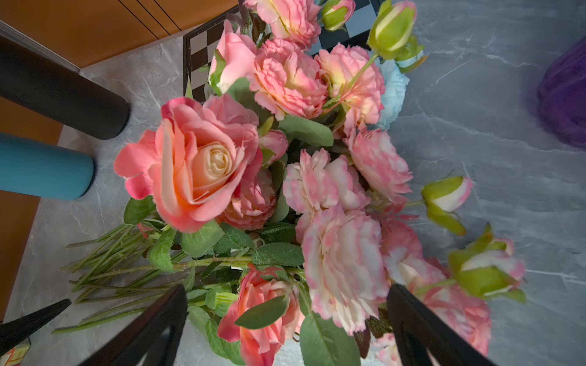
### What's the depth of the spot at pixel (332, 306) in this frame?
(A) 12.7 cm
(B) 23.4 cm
(A)

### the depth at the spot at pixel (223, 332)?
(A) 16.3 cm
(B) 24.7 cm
(A)

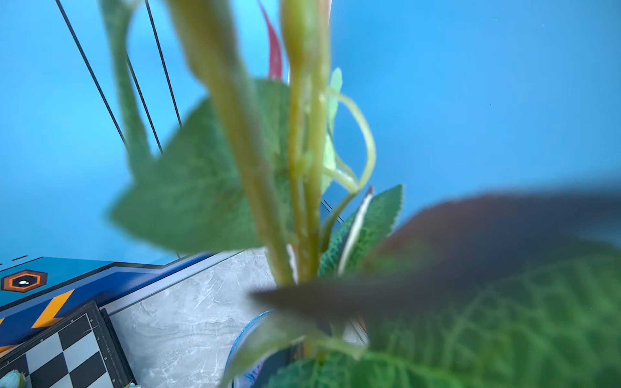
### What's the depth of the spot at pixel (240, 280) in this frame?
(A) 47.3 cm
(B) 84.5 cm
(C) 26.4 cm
(A)

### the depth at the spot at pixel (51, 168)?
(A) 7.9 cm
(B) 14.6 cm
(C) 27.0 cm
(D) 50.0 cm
(C)

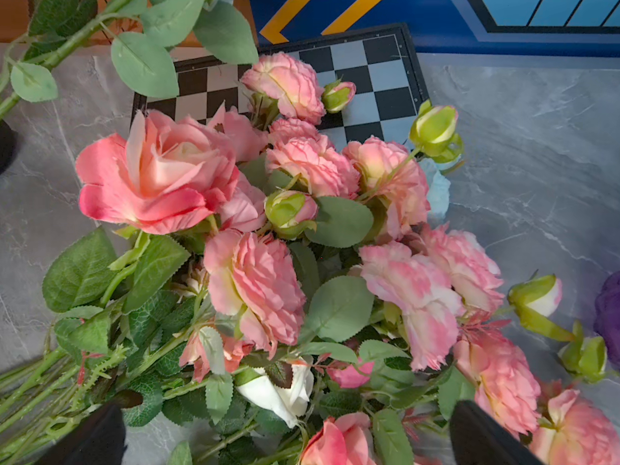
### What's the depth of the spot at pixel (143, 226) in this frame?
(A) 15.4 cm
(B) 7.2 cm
(A)

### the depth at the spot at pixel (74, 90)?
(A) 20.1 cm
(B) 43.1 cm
(B)

